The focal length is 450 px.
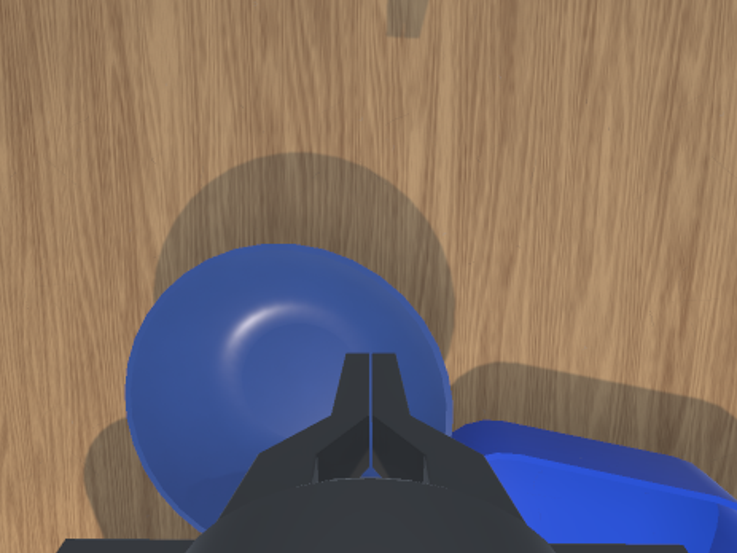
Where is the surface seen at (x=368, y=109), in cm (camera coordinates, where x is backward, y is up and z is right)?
(-22.8, 8.5, 0.0)

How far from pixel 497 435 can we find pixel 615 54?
19.3cm

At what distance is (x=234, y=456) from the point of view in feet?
0.803

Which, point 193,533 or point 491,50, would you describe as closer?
point 491,50

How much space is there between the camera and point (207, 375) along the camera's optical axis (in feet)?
0.797

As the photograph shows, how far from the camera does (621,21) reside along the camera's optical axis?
0.214 meters

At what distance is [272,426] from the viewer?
0.250m

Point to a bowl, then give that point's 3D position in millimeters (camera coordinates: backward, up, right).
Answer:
(263, 365), at (-246, -49, -58)

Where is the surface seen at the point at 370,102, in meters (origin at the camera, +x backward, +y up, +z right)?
(-0.228, 0.088, 0.001)

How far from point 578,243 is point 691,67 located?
95mm

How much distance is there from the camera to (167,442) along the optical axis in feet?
0.750

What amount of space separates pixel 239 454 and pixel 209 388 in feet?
0.134

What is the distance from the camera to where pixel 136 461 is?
264 millimetres

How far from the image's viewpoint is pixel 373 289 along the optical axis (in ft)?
0.682

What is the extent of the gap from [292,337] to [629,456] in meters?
0.184

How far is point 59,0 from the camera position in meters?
0.234

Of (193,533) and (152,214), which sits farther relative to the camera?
(193,533)

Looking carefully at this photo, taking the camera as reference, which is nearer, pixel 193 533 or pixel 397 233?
pixel 397 233
